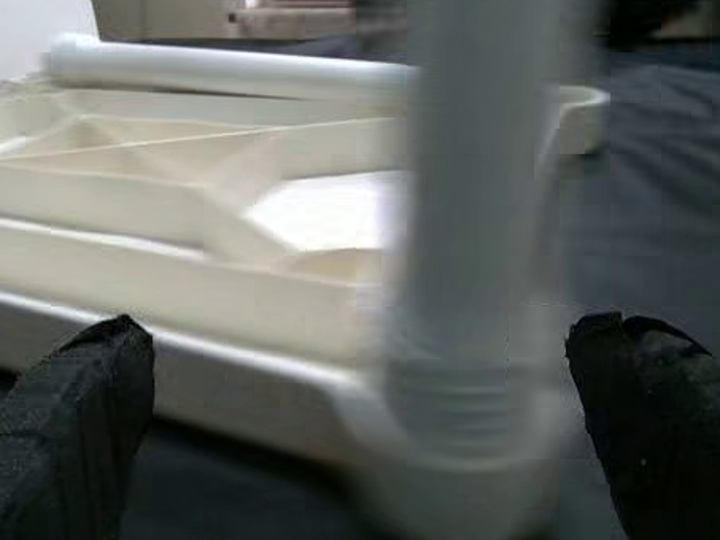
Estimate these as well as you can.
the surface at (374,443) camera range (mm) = 146
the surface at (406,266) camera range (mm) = 135
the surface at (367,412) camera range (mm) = 148
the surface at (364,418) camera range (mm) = 148
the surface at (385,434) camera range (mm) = 144
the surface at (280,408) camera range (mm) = 163
